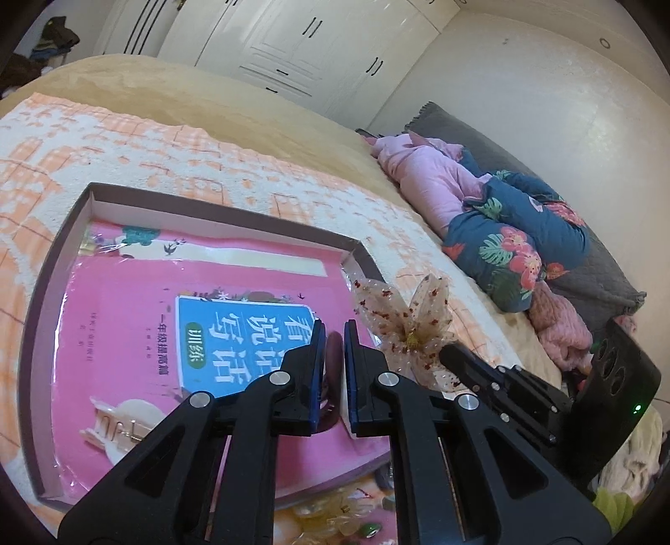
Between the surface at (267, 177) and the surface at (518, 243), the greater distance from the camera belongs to the surface at (518, 243).
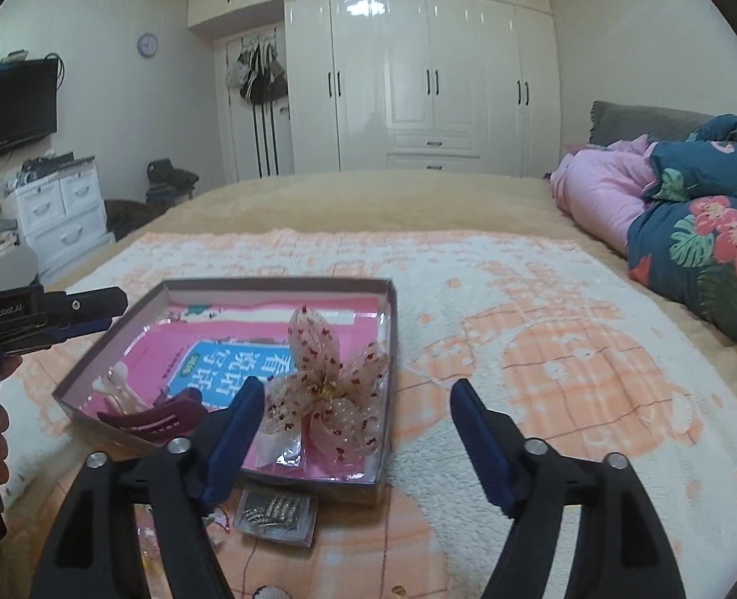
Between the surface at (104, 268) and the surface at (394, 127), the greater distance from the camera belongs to the surface at (394, 127).
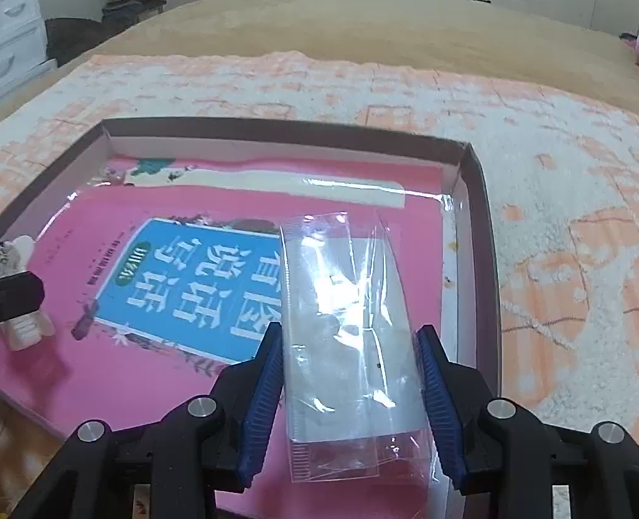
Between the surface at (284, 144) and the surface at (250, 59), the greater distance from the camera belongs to the surface at (250, 59).
